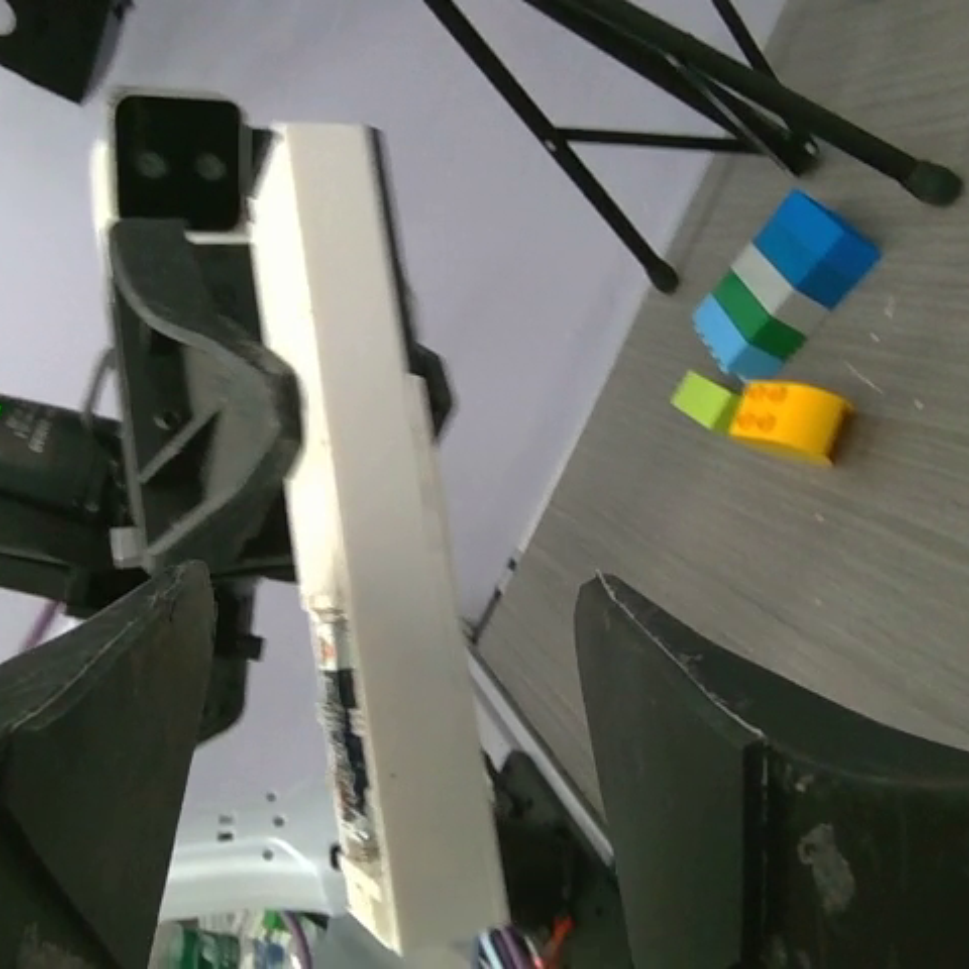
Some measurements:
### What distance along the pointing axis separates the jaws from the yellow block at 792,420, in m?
0.229

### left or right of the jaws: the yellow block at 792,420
right

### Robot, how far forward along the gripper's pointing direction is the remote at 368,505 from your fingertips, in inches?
0.6

